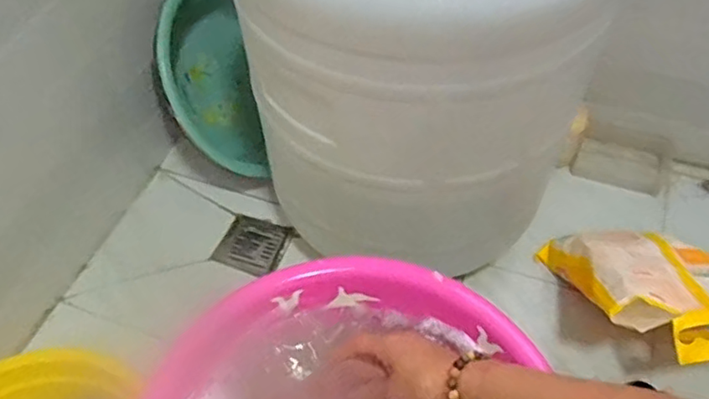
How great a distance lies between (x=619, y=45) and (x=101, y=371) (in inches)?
37.28

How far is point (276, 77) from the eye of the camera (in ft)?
2.253

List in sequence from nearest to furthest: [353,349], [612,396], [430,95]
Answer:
[612,396], [353,349], [430,95]

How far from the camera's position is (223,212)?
109.8cm

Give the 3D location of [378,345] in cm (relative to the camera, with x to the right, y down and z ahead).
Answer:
(2.2, 13.2, 55.3)

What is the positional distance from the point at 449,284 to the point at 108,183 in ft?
2.420

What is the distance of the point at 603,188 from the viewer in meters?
1.093

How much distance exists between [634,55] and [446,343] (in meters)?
0.706

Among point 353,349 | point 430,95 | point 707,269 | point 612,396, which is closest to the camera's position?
point 612,396

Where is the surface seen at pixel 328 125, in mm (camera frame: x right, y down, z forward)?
(-29, -82, 679)

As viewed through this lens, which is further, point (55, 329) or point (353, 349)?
point (55, 329)

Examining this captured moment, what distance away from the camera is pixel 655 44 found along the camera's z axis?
1000 millimetres

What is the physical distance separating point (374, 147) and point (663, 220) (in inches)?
25.90

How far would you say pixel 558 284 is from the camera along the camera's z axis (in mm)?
995

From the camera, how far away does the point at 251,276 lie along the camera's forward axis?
1025mm

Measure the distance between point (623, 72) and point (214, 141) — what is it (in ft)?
2.330

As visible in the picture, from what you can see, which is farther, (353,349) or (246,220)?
(246,220)

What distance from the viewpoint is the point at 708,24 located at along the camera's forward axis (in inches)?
37.10

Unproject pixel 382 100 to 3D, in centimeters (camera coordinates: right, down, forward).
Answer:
(2.9, -10.3, 63.3)

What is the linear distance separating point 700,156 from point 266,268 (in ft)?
2.603

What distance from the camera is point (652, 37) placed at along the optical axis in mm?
991

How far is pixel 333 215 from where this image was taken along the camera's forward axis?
0.814 meters

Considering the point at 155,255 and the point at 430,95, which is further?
the point at 155,255
